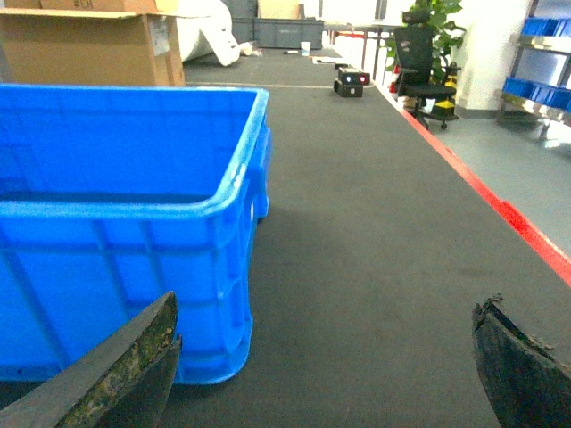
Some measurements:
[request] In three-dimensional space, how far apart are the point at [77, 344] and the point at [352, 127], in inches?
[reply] 32.4 inches
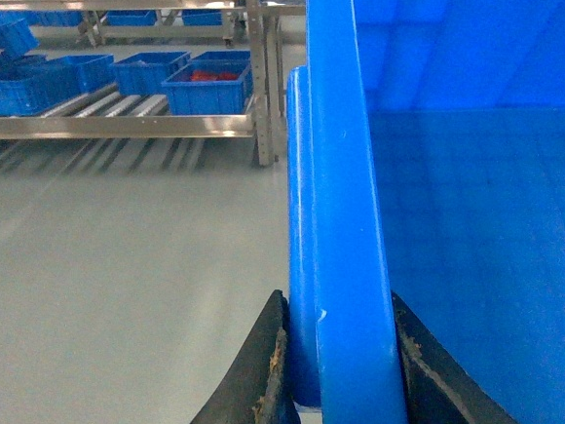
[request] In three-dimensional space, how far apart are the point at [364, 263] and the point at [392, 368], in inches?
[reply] 0.8 inches
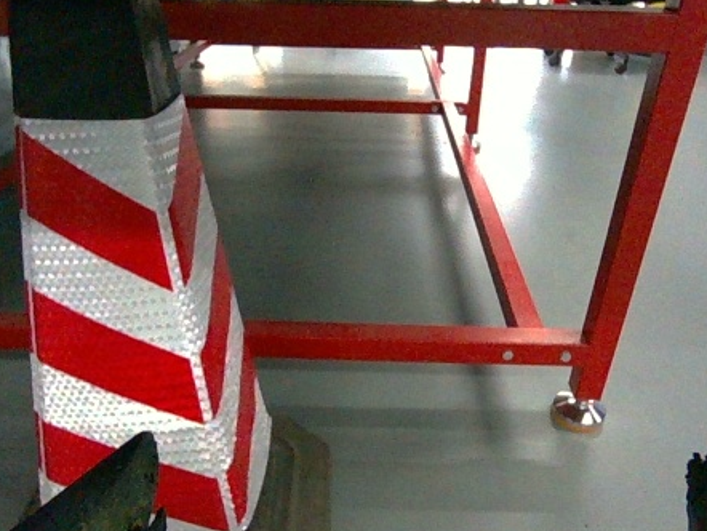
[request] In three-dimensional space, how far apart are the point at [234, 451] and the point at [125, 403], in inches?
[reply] 4.2 inches
